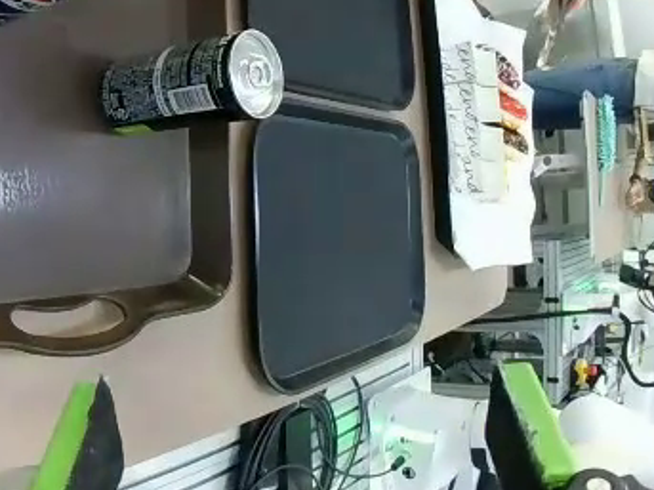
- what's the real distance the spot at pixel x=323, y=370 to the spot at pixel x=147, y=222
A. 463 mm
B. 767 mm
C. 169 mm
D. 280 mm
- D.
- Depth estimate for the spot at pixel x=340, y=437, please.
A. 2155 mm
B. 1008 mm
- B.
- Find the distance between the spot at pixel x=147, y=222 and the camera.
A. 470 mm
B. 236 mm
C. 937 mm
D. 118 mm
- A.
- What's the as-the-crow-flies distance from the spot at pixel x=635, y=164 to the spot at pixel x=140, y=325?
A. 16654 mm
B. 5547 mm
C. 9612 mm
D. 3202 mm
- D.
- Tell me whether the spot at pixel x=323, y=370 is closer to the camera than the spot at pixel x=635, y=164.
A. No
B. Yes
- B.
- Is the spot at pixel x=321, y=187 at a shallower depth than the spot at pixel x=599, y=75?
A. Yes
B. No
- A.
